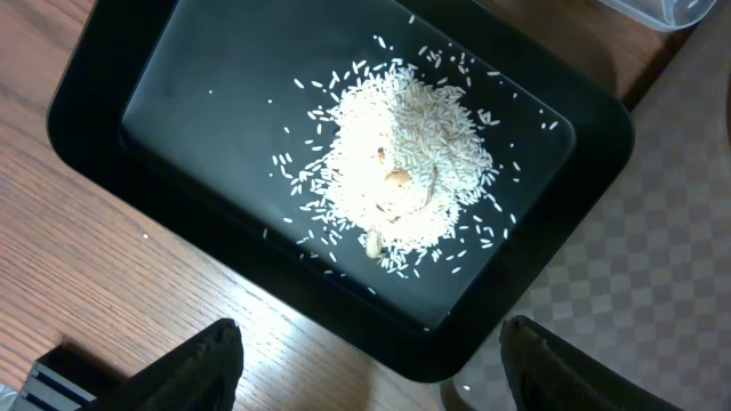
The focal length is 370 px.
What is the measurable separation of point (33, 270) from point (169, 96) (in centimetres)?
16.7

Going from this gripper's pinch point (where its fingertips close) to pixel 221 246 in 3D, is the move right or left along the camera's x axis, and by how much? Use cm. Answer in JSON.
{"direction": "left", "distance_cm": 8.6}

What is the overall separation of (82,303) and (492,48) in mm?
324

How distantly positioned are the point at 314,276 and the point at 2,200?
0.23 metres

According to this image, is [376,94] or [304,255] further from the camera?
[304,255]

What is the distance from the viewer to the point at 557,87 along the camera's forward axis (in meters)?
0.20

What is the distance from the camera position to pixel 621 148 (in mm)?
187

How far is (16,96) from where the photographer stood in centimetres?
24.1

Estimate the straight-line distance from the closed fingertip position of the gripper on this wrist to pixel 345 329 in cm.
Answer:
12.8

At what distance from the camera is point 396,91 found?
22.0 centimetres

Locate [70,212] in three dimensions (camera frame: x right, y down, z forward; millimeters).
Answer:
(-206, 5, 254)

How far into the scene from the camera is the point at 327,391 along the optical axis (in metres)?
0.27

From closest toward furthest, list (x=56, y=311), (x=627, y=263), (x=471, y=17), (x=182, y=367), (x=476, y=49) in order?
(x=182, y=367) < (x=471, y=17) < (x=476, y=49) < (x=627, y=263) < (x=56, y=311)

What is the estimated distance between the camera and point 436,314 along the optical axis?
0.813 feet

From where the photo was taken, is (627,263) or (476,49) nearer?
(476,49)

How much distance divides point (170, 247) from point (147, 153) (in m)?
0.06

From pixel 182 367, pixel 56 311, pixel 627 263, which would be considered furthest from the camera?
pixel 56 311

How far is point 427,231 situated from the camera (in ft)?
0.77

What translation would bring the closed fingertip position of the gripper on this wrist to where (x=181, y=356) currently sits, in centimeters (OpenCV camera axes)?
(-3.7, -0.4, -2.2)

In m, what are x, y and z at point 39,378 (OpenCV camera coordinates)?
(-0.233, 0.122, 0.260)

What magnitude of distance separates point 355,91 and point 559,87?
113 mm

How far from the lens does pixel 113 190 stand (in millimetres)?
208

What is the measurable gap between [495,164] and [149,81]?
0.726ft

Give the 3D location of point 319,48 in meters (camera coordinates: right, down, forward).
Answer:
(-0.029, -0.094, 0.220)

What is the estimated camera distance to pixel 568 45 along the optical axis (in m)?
0.21

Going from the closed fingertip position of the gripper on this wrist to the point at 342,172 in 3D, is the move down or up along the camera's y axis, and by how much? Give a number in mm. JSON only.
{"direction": "up", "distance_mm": 54}

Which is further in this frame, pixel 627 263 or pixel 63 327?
pixel 63 327
